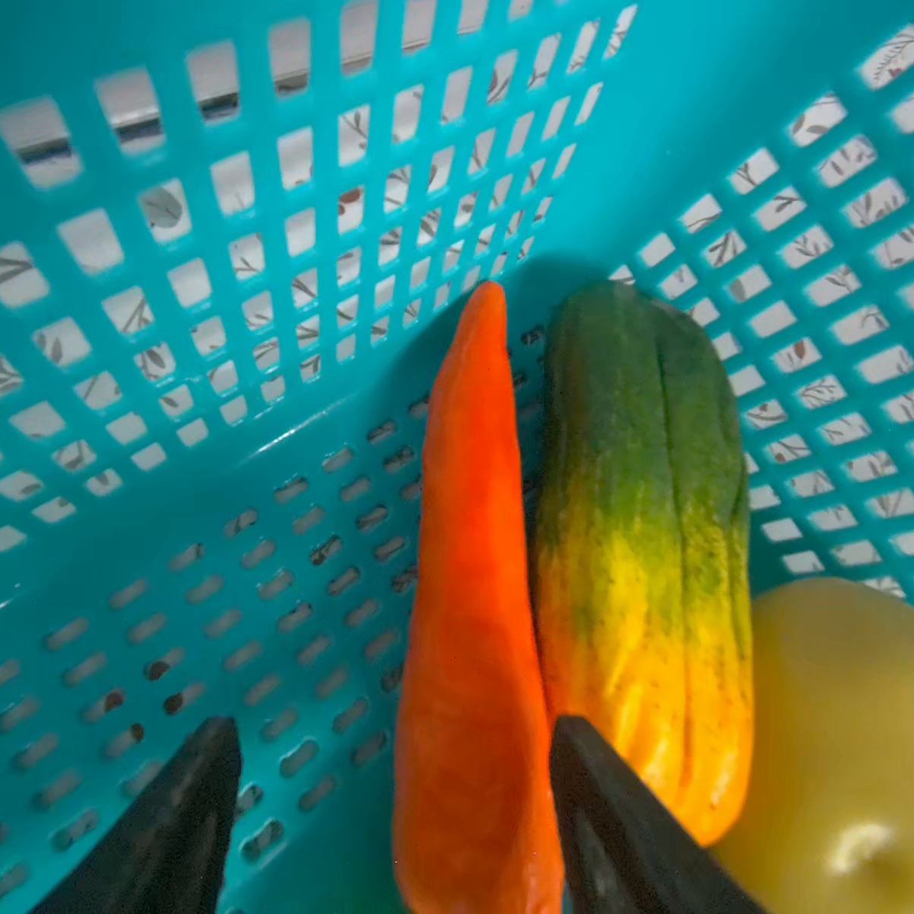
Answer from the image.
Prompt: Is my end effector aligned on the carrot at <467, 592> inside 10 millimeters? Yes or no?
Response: no

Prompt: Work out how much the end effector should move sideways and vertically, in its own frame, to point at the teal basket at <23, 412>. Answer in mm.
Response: 59 millimeters to the left, 56 millimeters up

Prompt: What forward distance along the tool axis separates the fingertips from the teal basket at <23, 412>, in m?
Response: 0.017 meters

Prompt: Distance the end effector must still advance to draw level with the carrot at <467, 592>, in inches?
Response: 1.0 inches

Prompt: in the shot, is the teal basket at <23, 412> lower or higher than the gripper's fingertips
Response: higher

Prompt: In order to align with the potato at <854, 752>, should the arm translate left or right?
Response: right

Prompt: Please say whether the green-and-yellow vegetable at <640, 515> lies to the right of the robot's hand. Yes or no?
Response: yes

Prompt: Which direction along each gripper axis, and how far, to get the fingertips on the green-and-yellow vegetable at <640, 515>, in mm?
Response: 55 millimeters to the right, 26 millimeters up, 32 millimeters forward

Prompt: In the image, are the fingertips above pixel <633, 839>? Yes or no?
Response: yes

